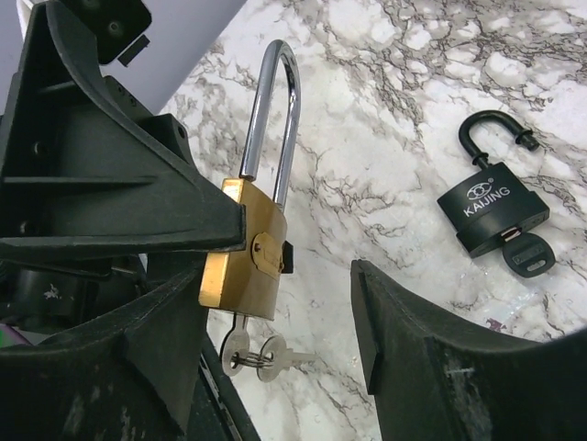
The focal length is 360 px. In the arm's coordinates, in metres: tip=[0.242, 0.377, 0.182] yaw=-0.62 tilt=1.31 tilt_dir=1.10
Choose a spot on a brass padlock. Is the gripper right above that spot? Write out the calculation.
Brass padlock: at (241, 279)
Spot straight below the gripper: (282, 270)
Gap right in the picture ≈ 0.003 m
Gap up in the picture ≈ -0.010 m
Picture right, in the arm's axes = (cos(yaw), sin(yaw)) = (cos(-0.62), sin(-0.62)) = (0.814, -0.581)
Picture up, in the arm's axes = (-sin(yaw), cos(yaw)) = (0.581, 0.814)
Move = gap right × picture right + gap up × picture up = 0.003 × (0.814, -0.581) + (-0.010) × (0.581, 0.814) = (-0.003, -0.010) m
Target = tip + move = (0.242, 0.377) + (-0.003, -0.010) = (0.239, 0.367) m
Length of the move = √((-0.003)² + (-0.010)²) = 0.010 m
Lined up (within 0.02 m)? 0.010 < 0.02, so yes
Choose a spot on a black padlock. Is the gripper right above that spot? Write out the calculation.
Black padlock: at (490, 209)
Spot straight below the gripper: (282, 270)
Gap right in the picture ≈ 0.080 m
Gap up in the picture ≈ 0.061 m
Picture right, in the arm's axes = (cos(yaw), sin(yaw)) = (cos(-0.62), sin(-0.62)) = (0.814, -0.581)
Picture up, in the arm's axes = (-sin(yaw), cos(yaw)) = (0.581, 0.814)
Move = gap right × picture right + gap up × picture up = 0.080 × (0.814, -0.581) + 0.061 × (0.581, 0.814) = (0.101, 0.003) m
Target = tip + move = (0.242, 0.377) + (0.101, 0.003) = (0.343, 0.380) m
Length of the move = √(0.101² + 0.003²) = 0.101 m
Lined up (within 0.02 m)? 0.101 ≥ 0.02, so no
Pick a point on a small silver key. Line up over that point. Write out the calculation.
Small silver key: at (235, 348)
Spot straight below the gripper: (282, 270)
Gap right in the picture ≈ -0.014 m
Gap up in the picture ≈ -0.031 m
Picture right, in the arm's axes = (cos(yaw), sin(yaw)) = (cos(-0.62), sin(-0.62)) = (0.814, -0.581)
Picture up, in the arm's axes = (-sin(yaw), cos(yaw)) = (0.581, 0.814)
Move = gap right × picture right + gap up × picture up = -0.014 × (0.814, -0.581) + (-0.031) × (0.581, 0.814) = (-0.029, -0.017) m
Target = tip + move = (0.242, 0.377) + (-0.029, -0.017) = (0.213, 0.360) m
Length of the move = √((-0.029)² + (-0.017)²) = 0.034 m
Already lined up (within 0.02 m)? 0.034 ≥ 0.02, so no
